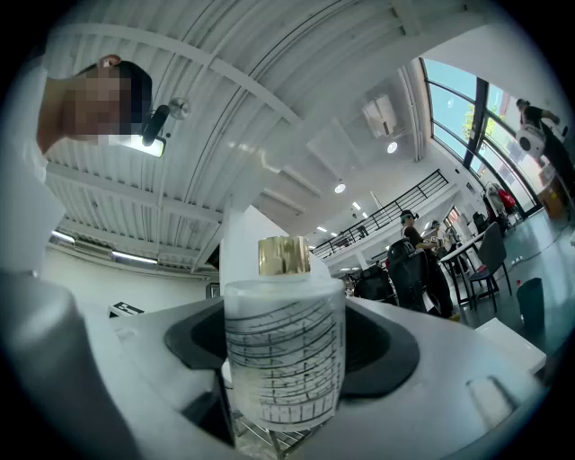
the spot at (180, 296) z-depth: 322.9cm
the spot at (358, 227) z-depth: 597.3cm
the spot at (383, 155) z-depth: 519.5cm
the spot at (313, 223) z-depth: 750.0cm
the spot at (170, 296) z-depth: 300.4cm
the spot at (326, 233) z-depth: 789.2cm
